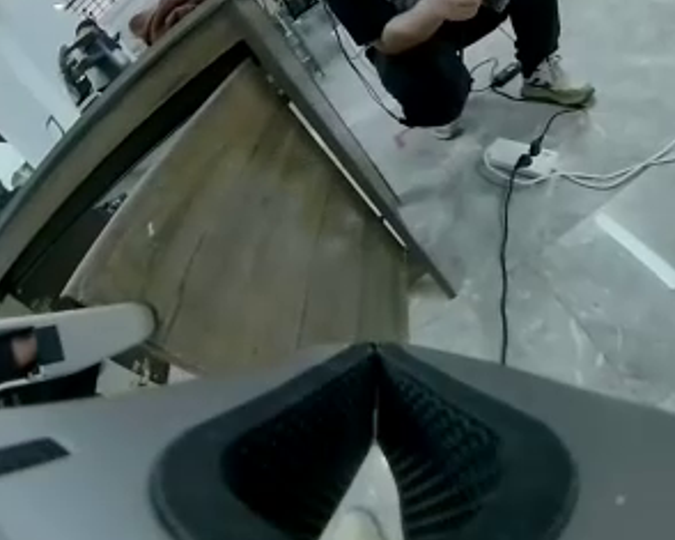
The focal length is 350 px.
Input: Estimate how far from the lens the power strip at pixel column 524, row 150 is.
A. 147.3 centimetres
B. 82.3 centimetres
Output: B
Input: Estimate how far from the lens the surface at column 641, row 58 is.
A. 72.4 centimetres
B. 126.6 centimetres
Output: A
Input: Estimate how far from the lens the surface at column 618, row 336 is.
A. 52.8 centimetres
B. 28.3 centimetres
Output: A
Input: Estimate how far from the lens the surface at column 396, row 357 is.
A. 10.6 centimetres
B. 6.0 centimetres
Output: A
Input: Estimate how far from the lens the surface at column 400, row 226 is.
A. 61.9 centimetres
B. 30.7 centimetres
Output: A
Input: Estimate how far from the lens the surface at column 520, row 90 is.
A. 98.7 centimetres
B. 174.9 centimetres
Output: A
